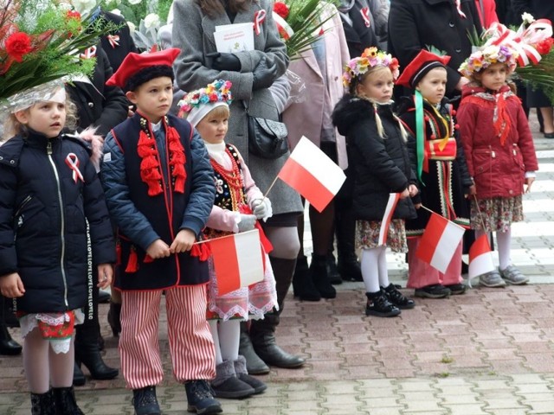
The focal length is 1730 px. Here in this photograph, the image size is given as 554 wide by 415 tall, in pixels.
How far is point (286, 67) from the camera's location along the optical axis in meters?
9.75

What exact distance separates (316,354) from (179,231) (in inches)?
83.6

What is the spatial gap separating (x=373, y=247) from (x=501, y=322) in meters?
1.01

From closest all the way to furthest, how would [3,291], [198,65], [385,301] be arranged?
[3,291]
[198,65]
[385,301]

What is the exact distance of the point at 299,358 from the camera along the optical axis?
9.71m

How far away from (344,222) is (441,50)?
4.82 feet

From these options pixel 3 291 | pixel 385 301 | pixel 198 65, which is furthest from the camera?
pixel 385 301

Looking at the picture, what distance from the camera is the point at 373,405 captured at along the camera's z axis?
854 centimetres

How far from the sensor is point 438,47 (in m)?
12.8

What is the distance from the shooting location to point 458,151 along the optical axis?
11984 mm

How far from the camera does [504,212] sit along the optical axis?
12.4 m

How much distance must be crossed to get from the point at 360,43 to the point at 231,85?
13.1 feet

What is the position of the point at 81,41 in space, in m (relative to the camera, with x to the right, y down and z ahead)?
(-0.87, -0.74, 7.69)

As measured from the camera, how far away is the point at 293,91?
11.5 m

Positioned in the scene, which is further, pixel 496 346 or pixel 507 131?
pixel 507 131

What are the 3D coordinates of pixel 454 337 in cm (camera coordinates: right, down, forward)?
(107, 79, 1043)

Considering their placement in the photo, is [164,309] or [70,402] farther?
[164,309]

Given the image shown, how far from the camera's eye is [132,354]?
839cm

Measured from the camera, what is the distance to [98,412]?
861cm

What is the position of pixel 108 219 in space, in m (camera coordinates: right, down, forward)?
(-0.80, 0.06, 8.16)

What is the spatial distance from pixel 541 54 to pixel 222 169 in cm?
436

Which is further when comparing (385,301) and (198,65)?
(385,301)

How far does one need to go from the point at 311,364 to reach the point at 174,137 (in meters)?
2.01
